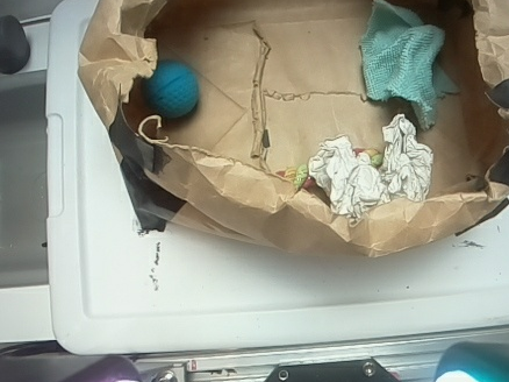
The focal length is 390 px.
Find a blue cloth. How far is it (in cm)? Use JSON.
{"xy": [402, 56], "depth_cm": 27.2}
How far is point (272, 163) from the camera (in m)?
0.29
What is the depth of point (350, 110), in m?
0.30
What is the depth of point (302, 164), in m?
0.29
